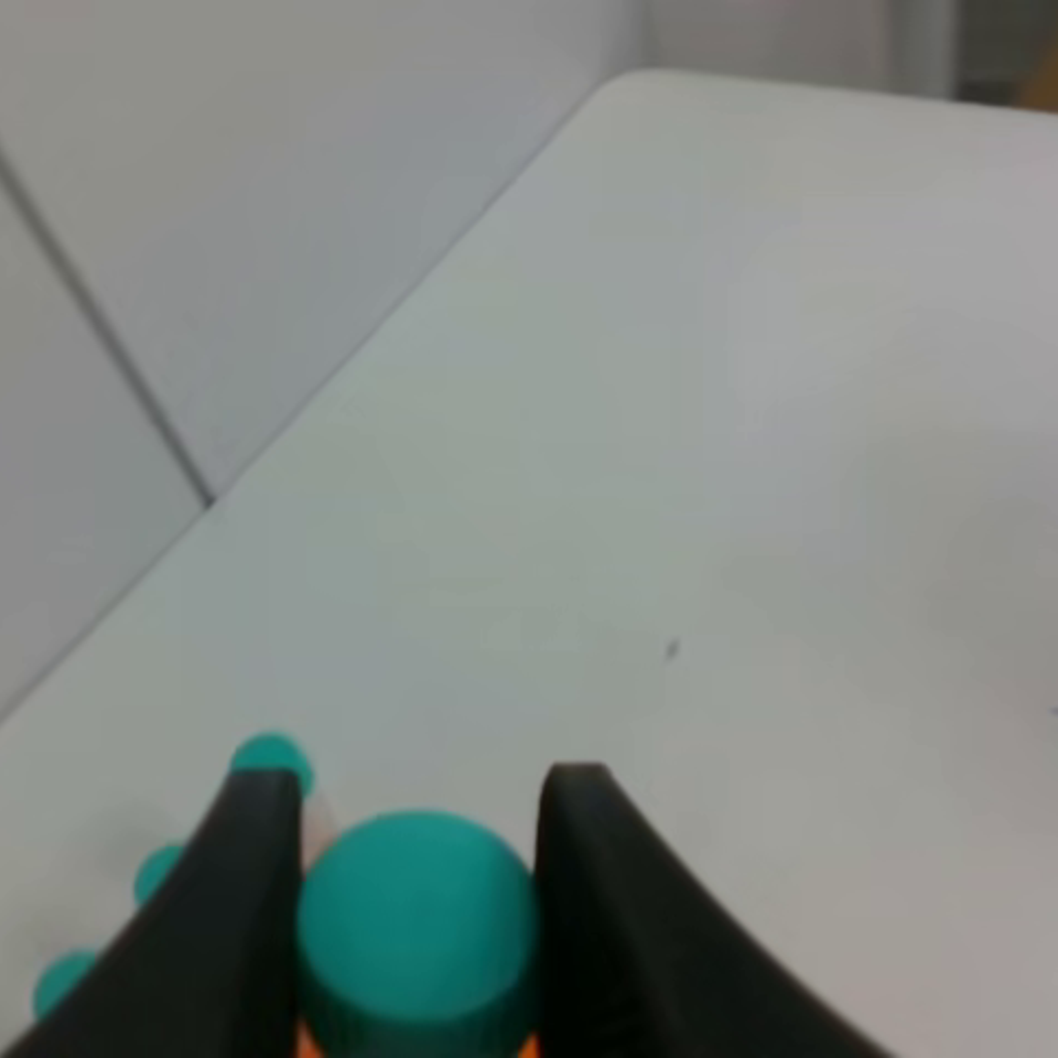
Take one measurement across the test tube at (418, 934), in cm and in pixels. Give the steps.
Physical span: about 1.9 cm
Endpoints: (296, 934), (538, 934)
Apparent span = 538 - 296 = 242 px
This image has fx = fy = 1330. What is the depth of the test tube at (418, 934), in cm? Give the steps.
Distance = focal length * physical span / apparent span = 1330 * 1.9 / 242 = 10.4 cm
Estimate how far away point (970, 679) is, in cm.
43.0
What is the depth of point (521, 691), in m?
0.473
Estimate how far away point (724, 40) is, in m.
0.853
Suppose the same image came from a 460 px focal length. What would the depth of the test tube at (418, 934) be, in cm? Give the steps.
Distance = focal length * physical span / apparent span = 460 * 1.9 / 242 = 3.6 cm
